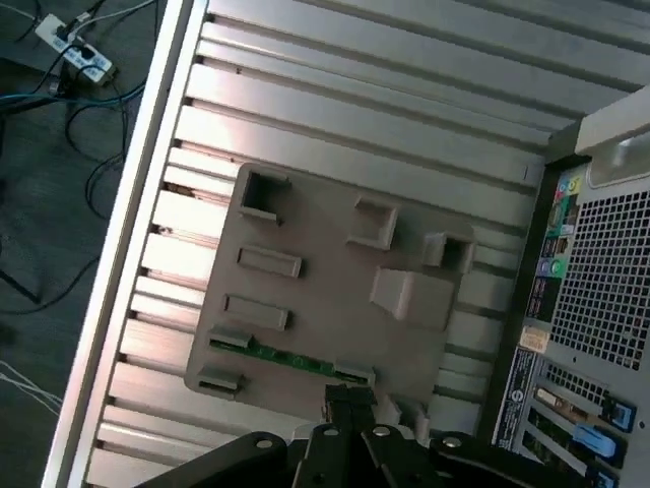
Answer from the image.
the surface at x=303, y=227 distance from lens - 35.8 cm
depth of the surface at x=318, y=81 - 36.6 cm
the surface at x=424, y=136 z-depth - 36.8 cm
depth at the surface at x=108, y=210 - 118.1 cm
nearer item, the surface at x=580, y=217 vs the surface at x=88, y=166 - The surface at x=580, y=217
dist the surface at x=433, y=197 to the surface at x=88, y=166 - 115.1 cm
